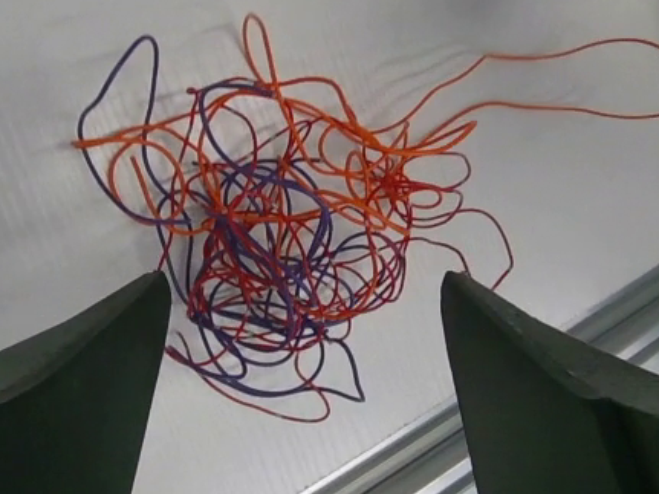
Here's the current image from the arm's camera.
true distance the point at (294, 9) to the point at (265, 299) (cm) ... 13.7
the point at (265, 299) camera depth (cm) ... 28.5
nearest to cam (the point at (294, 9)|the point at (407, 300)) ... point at (294, 9)
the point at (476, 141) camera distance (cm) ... 33.6
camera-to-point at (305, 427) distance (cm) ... 31.1
